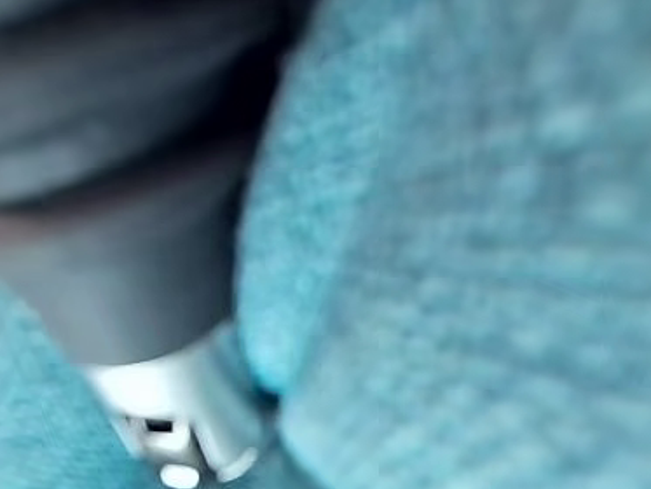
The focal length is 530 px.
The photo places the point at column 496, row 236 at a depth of 2.2 in.
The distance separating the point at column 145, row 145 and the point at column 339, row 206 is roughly 1.0 in.
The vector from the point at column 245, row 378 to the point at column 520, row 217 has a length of 1.8 in.
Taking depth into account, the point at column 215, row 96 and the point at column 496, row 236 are 1.6 in apart.
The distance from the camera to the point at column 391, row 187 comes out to 2.6 in.
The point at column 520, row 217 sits 2.2 in from the camera.
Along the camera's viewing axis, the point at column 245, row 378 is 3.2 in out.
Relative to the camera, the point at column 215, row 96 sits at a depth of 2.8 in.
